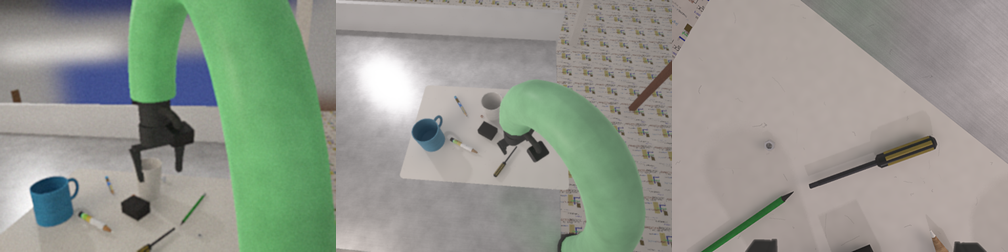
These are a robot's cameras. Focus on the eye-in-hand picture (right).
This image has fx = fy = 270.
What distance is the pen @ (747,223) from the camera at? Measure in cm. Just the number.
28.8
Length of the straight line joining the screwdriver @ (887,158) and the pen @ (747,223)? Measure in cm. Just the number.
16.5
Is the nut @ (767,147) less than 13 cm out from the lens? True or false?
False.
